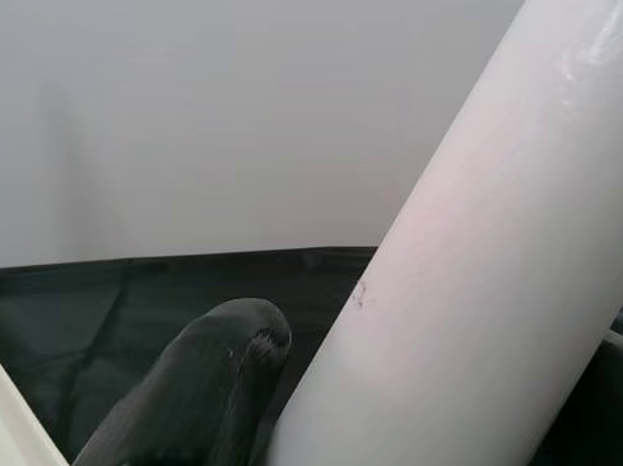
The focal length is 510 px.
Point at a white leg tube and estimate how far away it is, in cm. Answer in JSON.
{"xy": [489, 294], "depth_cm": 6.1}
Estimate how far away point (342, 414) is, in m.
0.066
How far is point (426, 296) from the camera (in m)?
0.064
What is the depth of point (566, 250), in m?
0.061
